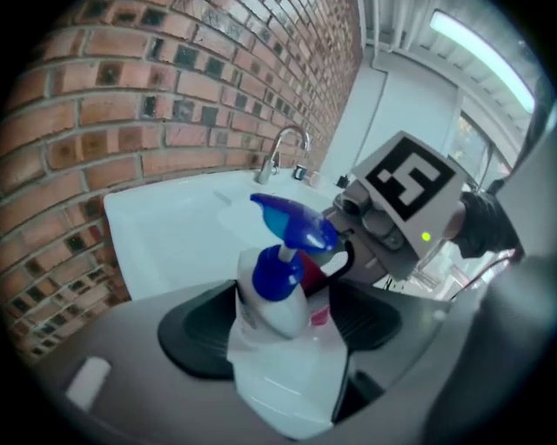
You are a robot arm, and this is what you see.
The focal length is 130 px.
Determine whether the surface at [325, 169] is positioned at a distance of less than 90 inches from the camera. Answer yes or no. Yes.
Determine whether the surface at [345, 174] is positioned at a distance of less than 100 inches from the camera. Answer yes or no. Yes.
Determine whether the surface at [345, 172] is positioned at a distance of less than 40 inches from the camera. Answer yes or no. No.
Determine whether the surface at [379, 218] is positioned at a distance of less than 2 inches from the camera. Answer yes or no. No.
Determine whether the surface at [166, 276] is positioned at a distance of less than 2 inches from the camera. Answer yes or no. No.
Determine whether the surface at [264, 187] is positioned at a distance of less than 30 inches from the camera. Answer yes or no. Yes.
